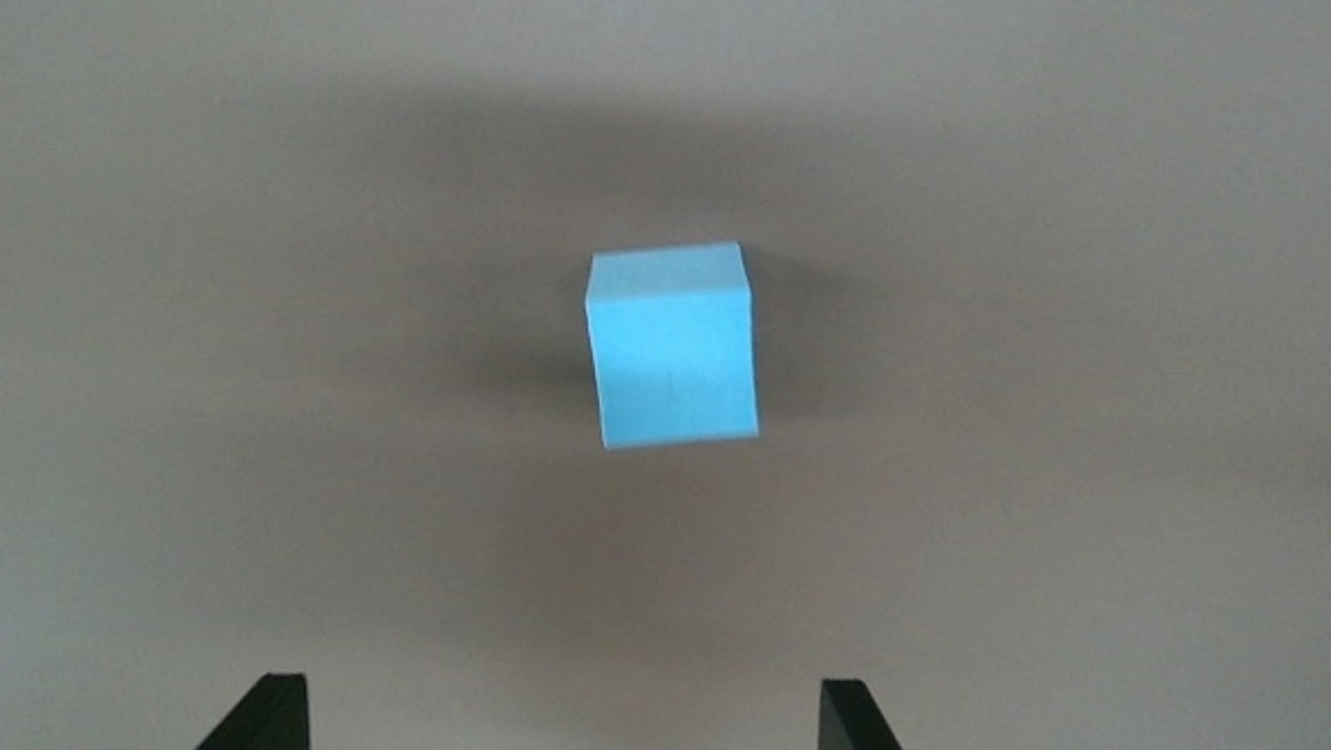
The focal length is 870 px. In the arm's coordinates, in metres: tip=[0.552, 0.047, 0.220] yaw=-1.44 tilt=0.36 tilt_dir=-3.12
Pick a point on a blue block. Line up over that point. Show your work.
Blue block: pixel (667, 312)
Going straight down, the gripper lands at: (609, 336)
Error right in the image ≈ 0.020 m
Error up in the image ≈ 0.009 m
Image right, in the arm's axes = (cos(yaw), sin(yaw)) = (cos(-1.44), sin(-1.44)) = (0.130, -0.991)
Image up, in the arm's axes = (-sin(yaw), cos(yaw)) = (0.991, 0.130)
Move = error right · image right + error up · image up = 0.020 · (0.130, -0.991) + 0.009 · (0.991, 0.130) = (0.012, -0.019) m
New position = tip + move = (0.552, 0.047) + (0.012, -0.019) = (0.564, 0.028) m
Length of the move = √(0.012² + (-0.019)²) = 0.022 m
Lined up already (within 0.02 m)? 0.022 ≥ 0.02, so no
